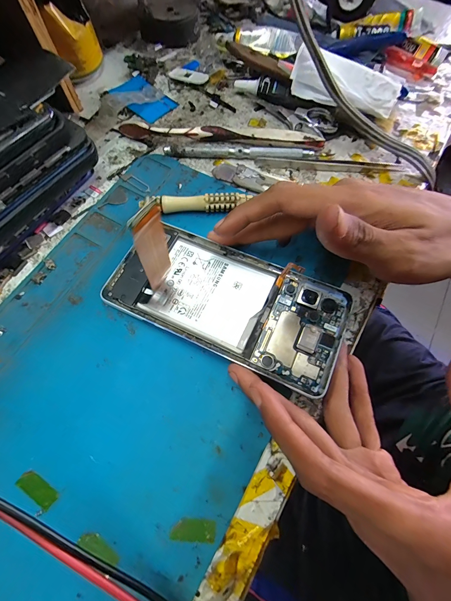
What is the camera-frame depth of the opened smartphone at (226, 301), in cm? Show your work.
Edge pixels: (129, 251), (339, 350)
Actual span parallel to the image plane ~ 15.5 cm
Span in the image = sqrt((339 - 129)**2 + (350 - 251)**2) = 232 px
Focal length ~ 270 px
Distance from the camera = focal length * actual span / span in the image = 270 * 15.5 / 232 = 18.0 cm
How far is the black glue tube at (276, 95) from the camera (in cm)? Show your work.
Edge pixels: (237, 79), (315, 107)
Actual span parallel to the image plane ~ 8.1 cm
Span in the image = sqrt((315 - 237)**2 + (107 - 79)**2) = 83 px
Distance from the camera = focal length * actual span / span in the image = 270 * 8.1 / 83 = 26.3 cm
